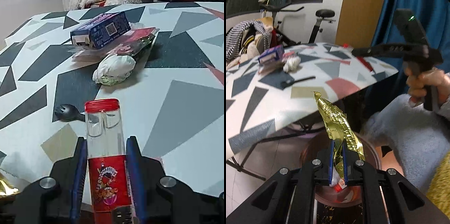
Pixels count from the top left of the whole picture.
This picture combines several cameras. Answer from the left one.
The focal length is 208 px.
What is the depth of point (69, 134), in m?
0.272
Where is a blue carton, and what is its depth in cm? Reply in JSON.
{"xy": [101, 29], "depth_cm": 33.9}
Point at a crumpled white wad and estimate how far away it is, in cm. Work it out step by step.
Pixel: (114, 67)
Opposite edges: (105, 86), (122, 54)
Apparent size = sqrt((122 - 105)**2 + (86 - 54)**2) = 36 px
Real size ~ 5.3 cm
Distance = focal length * real size / apparent size = 208 * 5.3 / 36 = 30.6 cm
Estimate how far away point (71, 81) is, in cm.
36.5
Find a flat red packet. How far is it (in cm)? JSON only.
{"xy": [133, 42], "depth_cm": 34.5}
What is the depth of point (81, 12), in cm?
67.7
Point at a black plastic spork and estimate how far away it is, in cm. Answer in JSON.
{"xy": [68, 113], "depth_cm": 29.2}
